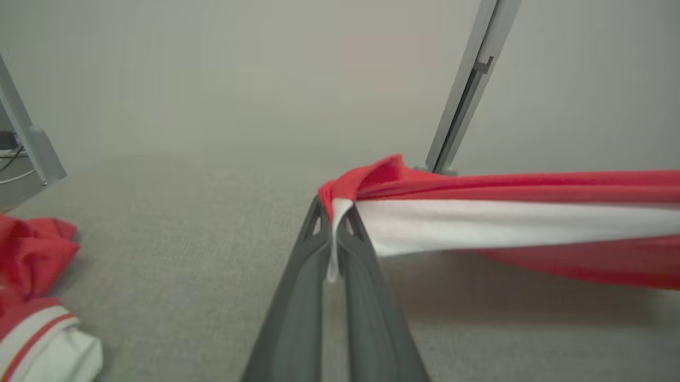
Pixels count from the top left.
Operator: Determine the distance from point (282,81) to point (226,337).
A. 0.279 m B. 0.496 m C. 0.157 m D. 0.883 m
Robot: B.
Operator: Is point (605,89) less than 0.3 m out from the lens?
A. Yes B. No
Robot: B.
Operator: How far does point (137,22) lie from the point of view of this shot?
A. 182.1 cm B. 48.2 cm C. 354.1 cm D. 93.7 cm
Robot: B.
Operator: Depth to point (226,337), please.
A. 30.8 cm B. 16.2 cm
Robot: B.
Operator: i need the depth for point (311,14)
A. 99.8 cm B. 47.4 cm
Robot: B.
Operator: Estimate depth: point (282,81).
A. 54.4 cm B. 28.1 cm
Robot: A.
